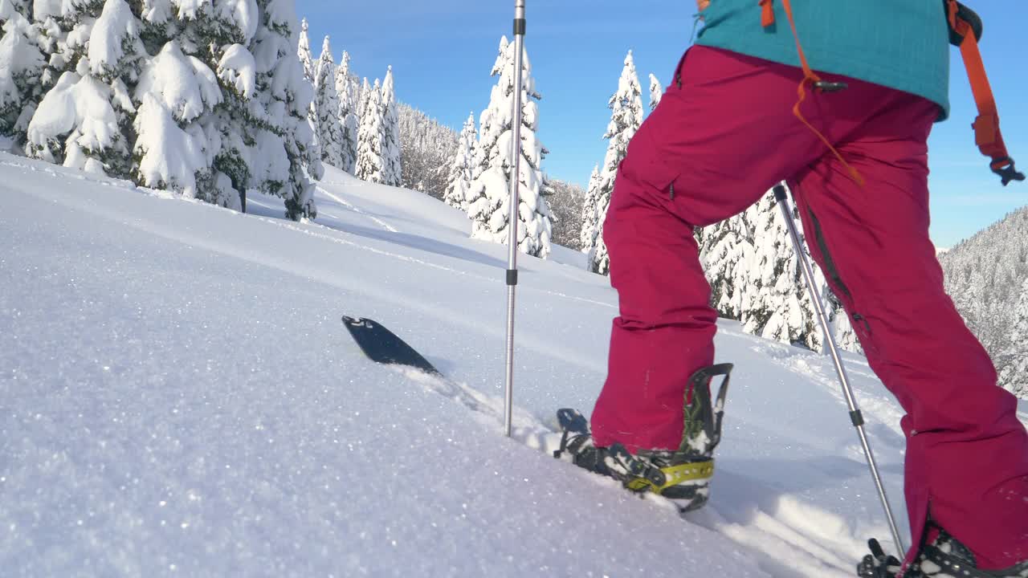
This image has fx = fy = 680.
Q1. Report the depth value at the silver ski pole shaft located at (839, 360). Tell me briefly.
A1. 1.47 m or so.

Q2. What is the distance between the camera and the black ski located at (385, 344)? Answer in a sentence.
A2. That's 1.78 m.

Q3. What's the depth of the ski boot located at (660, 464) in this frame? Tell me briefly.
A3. Roughly 1.29 m.

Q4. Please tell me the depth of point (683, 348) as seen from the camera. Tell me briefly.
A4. About 1.31 m from the camera.

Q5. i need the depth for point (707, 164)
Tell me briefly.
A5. 1.26 m.

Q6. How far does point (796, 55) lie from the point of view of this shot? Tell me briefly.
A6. Close to 1.19 m.

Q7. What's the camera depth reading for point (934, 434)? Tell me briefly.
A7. Looks like 1.21 m.

